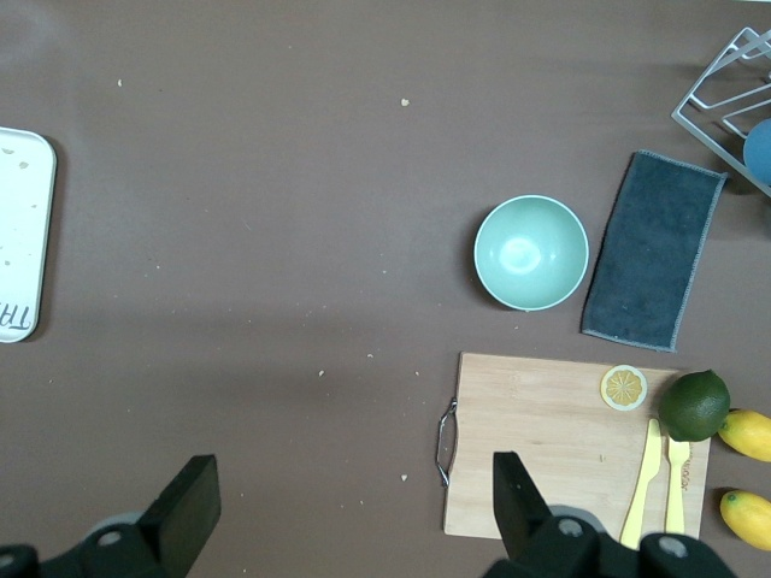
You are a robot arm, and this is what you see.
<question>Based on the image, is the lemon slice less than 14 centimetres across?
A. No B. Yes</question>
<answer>B</answer>
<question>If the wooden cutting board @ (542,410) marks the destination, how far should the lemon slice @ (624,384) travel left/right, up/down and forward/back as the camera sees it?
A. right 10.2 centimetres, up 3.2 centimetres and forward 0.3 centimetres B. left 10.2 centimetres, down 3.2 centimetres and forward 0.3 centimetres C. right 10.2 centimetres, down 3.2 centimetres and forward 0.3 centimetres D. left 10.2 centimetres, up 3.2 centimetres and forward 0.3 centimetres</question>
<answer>B</answer>
